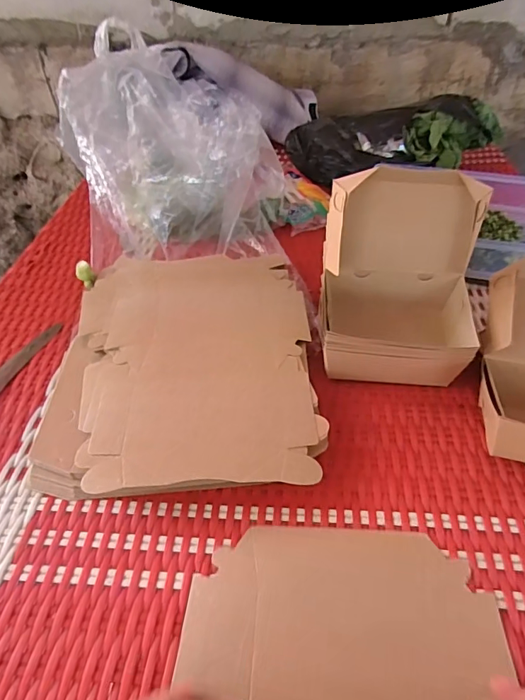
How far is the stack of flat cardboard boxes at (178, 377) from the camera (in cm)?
49.5
